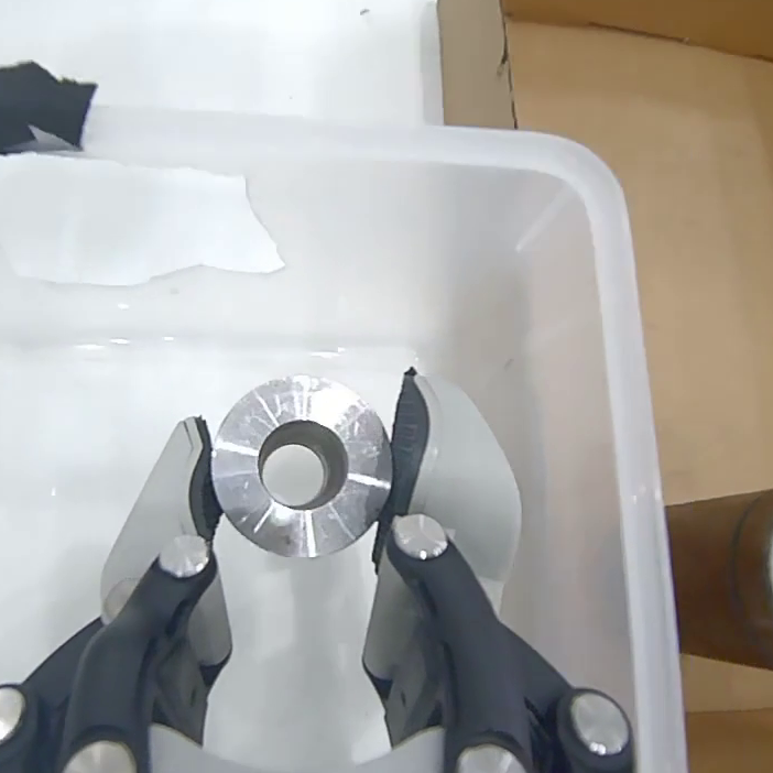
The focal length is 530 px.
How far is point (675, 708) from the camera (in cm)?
8.8
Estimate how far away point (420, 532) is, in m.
0.089
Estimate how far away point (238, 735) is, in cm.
17.1
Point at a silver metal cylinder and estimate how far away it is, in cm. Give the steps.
Position in the image: (340, 436)
Edge pixels: (301, 376), (301, 556)
Apparent size = 556 - 376 = 180 px
True size ~ 3.8 cm
Depth = focal length * true size / apparent size = 530 * 3.8 / 180 = 11.2 cm
